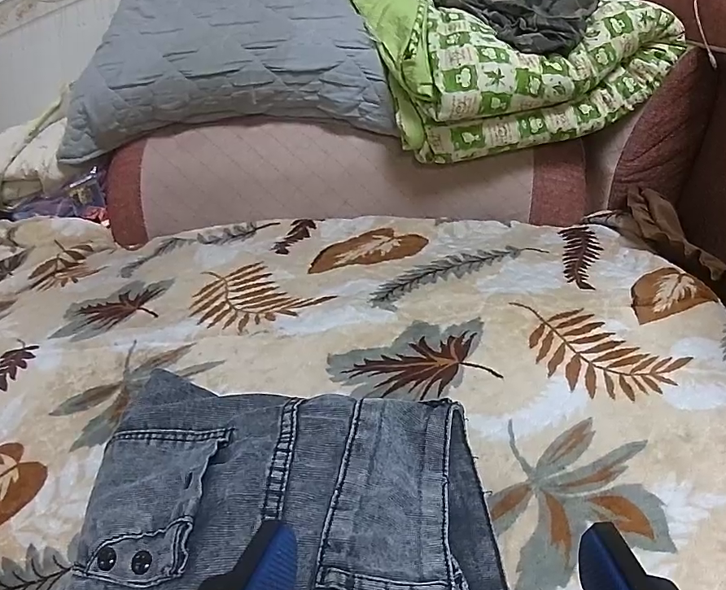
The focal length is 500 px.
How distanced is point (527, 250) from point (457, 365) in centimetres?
28.0

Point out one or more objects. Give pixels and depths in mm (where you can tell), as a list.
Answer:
- pants (295, 544)
- leaf-print blanket (588, 349): 446 mm

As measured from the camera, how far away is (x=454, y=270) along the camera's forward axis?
1.959 feet

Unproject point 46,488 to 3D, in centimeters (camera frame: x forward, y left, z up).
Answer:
(32.0, 25.9, -13.6)

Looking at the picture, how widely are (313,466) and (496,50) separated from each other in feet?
1.932

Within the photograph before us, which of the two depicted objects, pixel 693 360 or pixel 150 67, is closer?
pixel 693 360

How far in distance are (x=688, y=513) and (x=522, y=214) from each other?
567 mm

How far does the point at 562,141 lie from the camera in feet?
2.466

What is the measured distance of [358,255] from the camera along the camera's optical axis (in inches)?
25.61

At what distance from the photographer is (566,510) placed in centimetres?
28.0

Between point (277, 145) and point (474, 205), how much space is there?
318mm

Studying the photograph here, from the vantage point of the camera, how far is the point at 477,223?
2.405 feet

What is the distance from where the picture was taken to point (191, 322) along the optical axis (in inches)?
20.73

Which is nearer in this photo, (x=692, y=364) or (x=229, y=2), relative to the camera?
(x=692, y=364)

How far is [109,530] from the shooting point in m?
0.238

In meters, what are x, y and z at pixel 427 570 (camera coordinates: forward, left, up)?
(0.219, -0.030, -0.136)

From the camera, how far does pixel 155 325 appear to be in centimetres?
52.6

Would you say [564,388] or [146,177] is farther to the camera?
[146,177]
